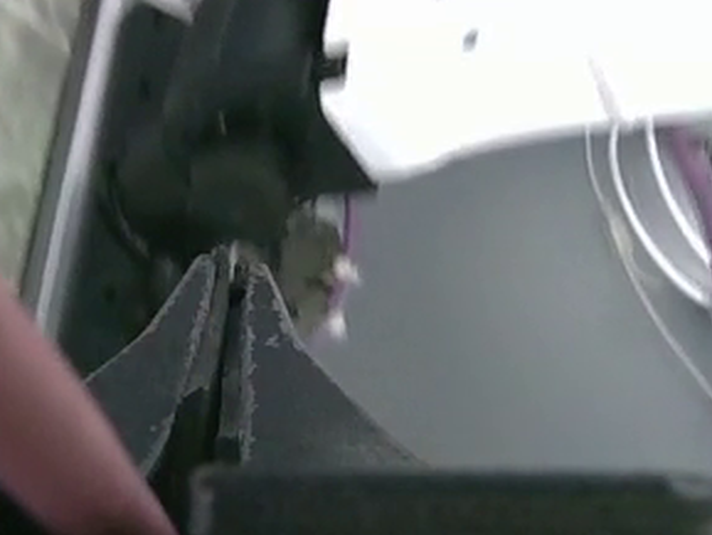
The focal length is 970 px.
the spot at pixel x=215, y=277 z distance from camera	133 mm
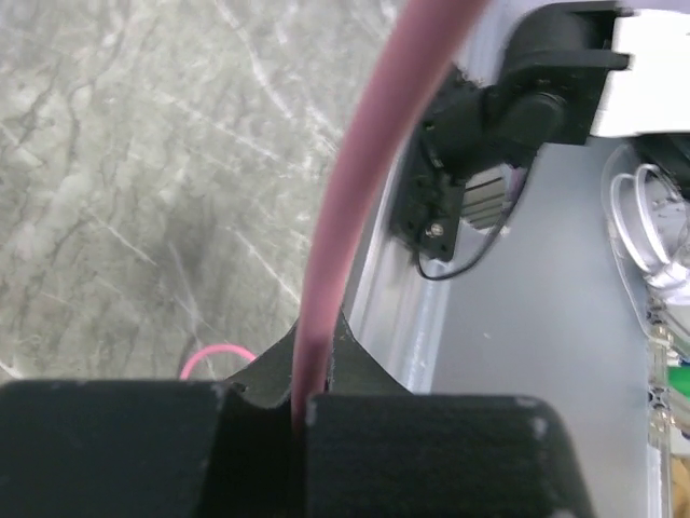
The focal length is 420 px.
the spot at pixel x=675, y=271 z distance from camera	565 mm
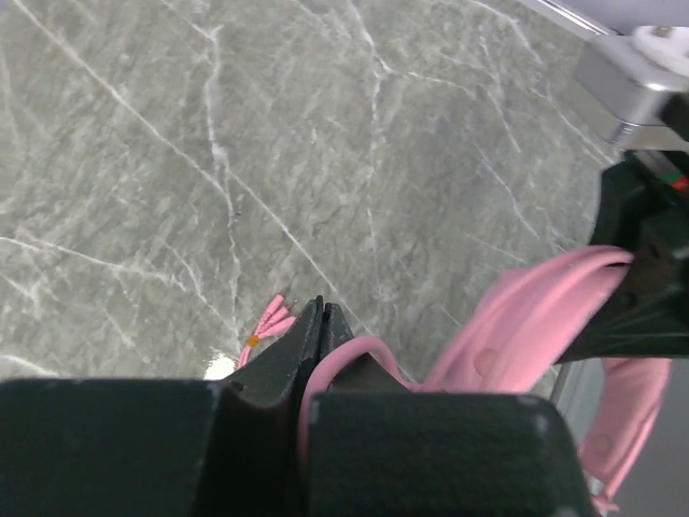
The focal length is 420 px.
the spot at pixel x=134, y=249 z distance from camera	413 mm
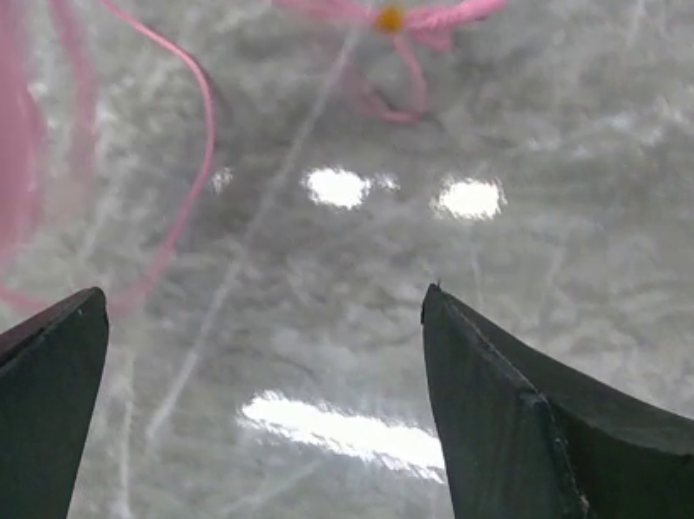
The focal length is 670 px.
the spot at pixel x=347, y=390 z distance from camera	332 mm
